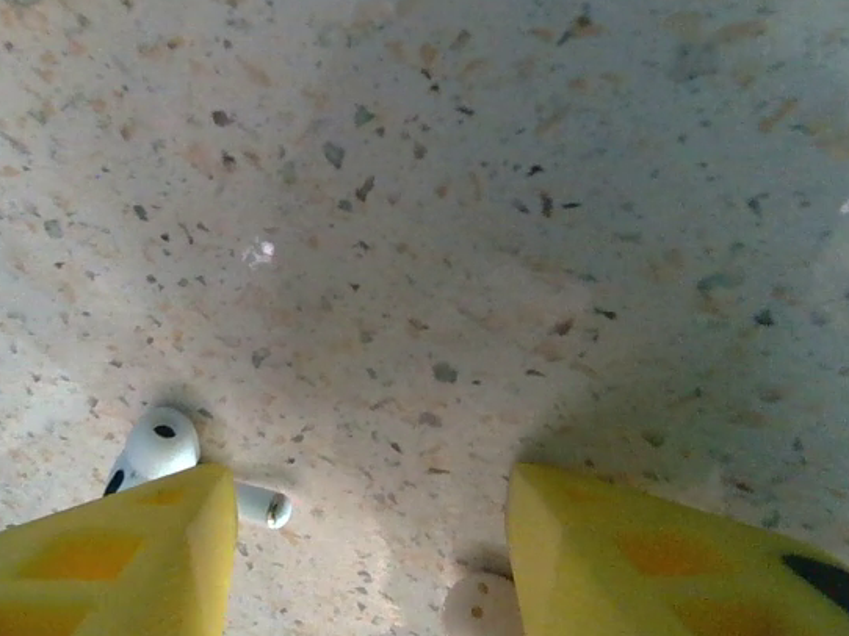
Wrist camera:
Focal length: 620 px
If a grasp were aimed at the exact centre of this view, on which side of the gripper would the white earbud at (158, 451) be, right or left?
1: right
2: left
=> 2
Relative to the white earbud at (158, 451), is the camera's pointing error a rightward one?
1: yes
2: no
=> 1
